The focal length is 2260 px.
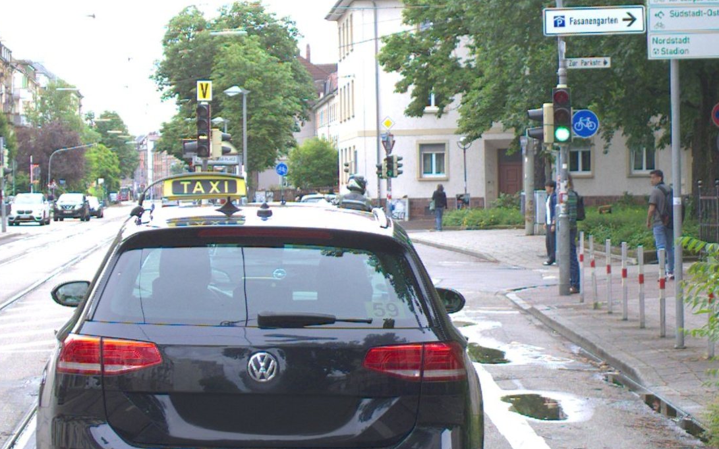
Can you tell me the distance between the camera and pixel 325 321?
8080 mm

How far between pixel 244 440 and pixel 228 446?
0.11 meters

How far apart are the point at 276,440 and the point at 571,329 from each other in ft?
61.4

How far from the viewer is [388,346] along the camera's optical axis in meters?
8.13

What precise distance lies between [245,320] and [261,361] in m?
0.16

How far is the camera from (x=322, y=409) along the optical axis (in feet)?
26.4

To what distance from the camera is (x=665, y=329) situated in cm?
2433

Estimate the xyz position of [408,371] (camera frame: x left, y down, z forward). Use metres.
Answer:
(-0.18, 0.53, 8.17)

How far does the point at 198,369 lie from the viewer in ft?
26.6

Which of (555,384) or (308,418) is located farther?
(555,384)

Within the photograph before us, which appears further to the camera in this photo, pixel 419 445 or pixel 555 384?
pixel 555 384

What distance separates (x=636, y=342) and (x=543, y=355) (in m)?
1.18

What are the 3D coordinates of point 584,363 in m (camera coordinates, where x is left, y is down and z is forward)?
(-2.15, 1.32, 21.68)

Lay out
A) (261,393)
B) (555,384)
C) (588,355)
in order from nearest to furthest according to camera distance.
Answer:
1. (261,393)
2. (555,384)
3. (588,355)

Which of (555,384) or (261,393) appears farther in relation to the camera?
(555,384)

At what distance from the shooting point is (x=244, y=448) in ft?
26.5

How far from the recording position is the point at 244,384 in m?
8.08

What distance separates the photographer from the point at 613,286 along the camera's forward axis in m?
28.7

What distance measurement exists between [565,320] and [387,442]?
19848 millimetres

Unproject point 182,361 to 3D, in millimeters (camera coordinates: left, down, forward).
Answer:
(640, 491, 8148)

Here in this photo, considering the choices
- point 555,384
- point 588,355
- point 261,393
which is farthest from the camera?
point 588,355

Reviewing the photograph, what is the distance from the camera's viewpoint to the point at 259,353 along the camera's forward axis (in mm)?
8023

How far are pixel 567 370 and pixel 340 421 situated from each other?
1271 cm
